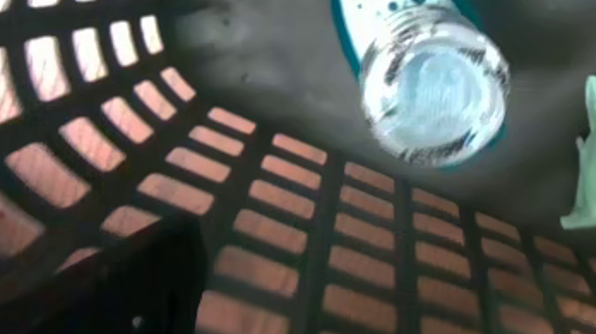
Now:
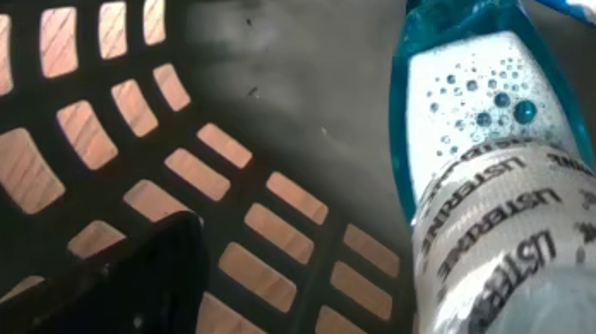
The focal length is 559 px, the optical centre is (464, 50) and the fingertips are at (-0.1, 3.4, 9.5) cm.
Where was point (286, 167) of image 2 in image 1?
[286, 129]
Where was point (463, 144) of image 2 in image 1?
[382, 25]
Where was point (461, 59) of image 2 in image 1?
out of view
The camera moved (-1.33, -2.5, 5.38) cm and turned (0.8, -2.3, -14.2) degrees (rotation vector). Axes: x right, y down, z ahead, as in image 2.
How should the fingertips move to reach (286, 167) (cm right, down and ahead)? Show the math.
Same point in image 1: (286, 129)
Lens distortion: small
With the camera's turn undone = (286, 129) rotated by (-0.8, 2.3, 14.2) degrees = (295, 93)
Shift in y = 93 − 167 = -74 px
Pixels from centre = 93 − 50 = 43 px
Depth = (focal length × move down − pixels from centre × move ahead) ÷ shift = (559 × (-2.5) − 43 × 5.38) ÷ (-74) = (-1397.5 − 231.34) ÷ (-74) = -1628.84 ÷ (-74) = 22.0 cm
Right of the camera = (x − centre x) × depth ÷ focal length = (286 − 464) × 22.0 ÷ 559 = -7.0 cm
Down from the camera = (y − centre y) × depth ÷ focal length = (167 − 50) × 22.0 ÷ 559 = 4.6 cm
From the fingertips = (right, down, depth) − fingertips = (-7.0, 4.6, 22.0) − (-0.1, 3.4, 9.5) = (-6.9, 1.2, 12.5) cm
Between the fingers? no
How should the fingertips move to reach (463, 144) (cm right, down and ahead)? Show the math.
Same point in image 1: (382, 25)
Lens distortion: small
With the camera's turn undone = (382, 25) rotated by (-0.8, 2.3, 14.2) degrees = (412, 16)
Shift in y = 16 − 144 = -128 px
Pixels from centre = 16 − 50 = -34 px
Depth = (focal length × move down − pixels from centre × move ahead) ÷ shift = (559 × (-2.5) − (-34) × 5.38) ÷ (-128) = (-1397.5 − (-182.92)) ÷ (-128) = -1214.58 ÷ (-128) = 9.5 cm
Right of the camera = (x − centre x) × depth ÷ focal length = (463 − 464) × 9.5 ÷ 559 = 0.0 cm
Down from the camera = (y − centre y) × depth ÷ focal length = (144 − 50) × 9.5 ÷ 559 = 1.6 cm
From the fingertips = (right, down, depth) − fingertips = (0.0, 1.6, 9.5) − (-0.1, 3.4, 9.5) = (0.1, -1.8, 0.0) cm
Between the fingers? maybe
